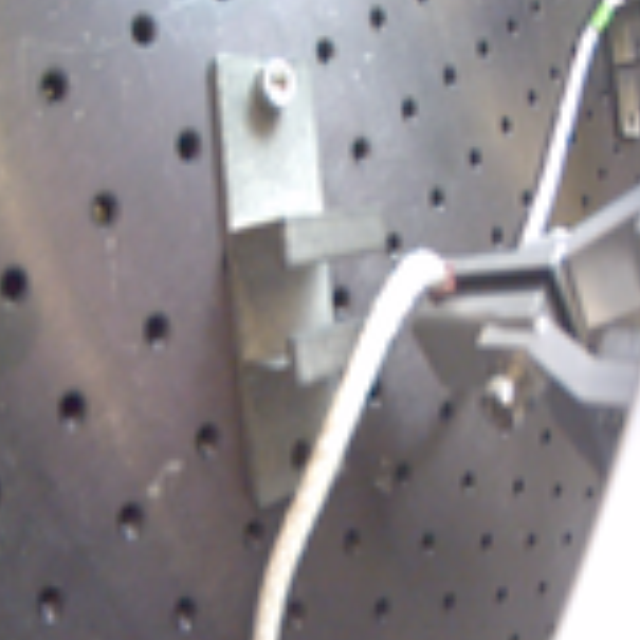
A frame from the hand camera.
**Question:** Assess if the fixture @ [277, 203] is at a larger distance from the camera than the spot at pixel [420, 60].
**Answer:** No

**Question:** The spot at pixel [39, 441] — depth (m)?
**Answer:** 0.109

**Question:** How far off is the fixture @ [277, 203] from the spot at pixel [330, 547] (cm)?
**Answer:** 7.5

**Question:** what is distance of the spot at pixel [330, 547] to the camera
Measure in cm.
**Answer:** 15.6

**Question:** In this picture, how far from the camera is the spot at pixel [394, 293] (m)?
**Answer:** 0.123

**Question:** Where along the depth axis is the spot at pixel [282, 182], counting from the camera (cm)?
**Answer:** 14.1

